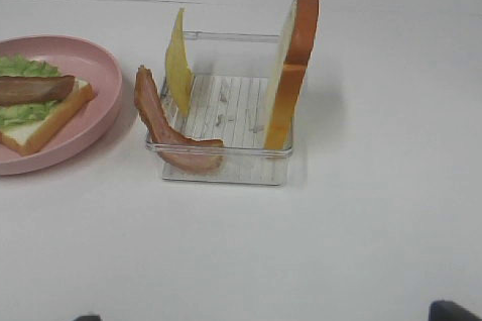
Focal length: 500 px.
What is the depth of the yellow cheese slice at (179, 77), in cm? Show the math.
True size ≈ 8.5 cm
Endpoints: (172, 30), (185, 115)
Size in pixels = sqrt((185 - 172)^2 + (115 - 30)^2) = 86 px
Depth = focal length * true size / size in pixels = 500 * 8.5 / 86 = 49.4 cm
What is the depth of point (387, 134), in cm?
52.9
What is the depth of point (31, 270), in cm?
41.8
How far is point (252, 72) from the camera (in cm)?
58.8
